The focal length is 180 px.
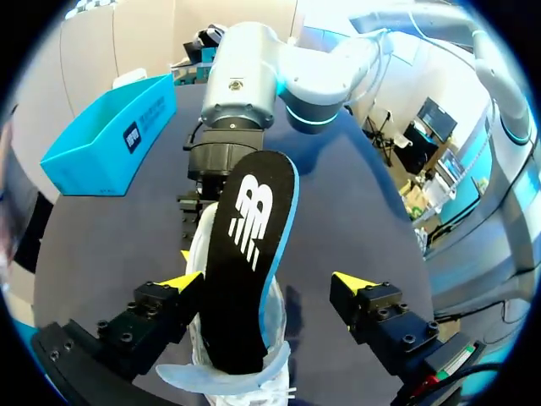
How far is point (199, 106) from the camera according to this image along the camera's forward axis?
49.4 centimetres

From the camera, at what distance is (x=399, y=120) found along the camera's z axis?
1.660 m

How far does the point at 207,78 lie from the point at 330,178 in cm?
175.6

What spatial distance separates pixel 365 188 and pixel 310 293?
27.1 centimetres

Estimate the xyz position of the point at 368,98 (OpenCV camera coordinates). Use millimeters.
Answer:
(1106, -1215, 1500)

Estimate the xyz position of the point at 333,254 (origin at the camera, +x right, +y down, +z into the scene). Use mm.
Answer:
(105, 76, 272)

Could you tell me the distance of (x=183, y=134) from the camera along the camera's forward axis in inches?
15.81

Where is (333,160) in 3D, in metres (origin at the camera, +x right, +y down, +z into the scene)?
(0.157, -0.115, 0.406)

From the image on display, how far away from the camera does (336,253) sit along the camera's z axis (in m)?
0.273

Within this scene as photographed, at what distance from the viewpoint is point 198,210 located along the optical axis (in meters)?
0.206

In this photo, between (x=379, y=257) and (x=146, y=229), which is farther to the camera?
(x=379, y=257)

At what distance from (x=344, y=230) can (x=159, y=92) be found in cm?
54.9

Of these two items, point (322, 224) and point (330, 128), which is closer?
point (322, 224)

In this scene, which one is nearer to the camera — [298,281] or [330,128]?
[298,281]

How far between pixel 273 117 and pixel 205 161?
0.115 m

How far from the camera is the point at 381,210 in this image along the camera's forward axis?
338mm

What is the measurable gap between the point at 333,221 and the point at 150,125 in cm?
47.2

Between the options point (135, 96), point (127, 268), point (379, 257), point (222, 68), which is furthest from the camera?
point (135, 96)

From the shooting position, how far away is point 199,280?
106 mm

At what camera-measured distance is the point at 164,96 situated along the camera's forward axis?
0.367 metres

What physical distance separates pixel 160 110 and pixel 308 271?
0.518 metres

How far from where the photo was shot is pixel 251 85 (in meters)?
0.170

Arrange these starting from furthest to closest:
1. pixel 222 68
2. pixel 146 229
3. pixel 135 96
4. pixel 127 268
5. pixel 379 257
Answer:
pixel 135 96 > pixel 379 257 > pixel 146 229 > pixel 127 268 > pixel 222 68
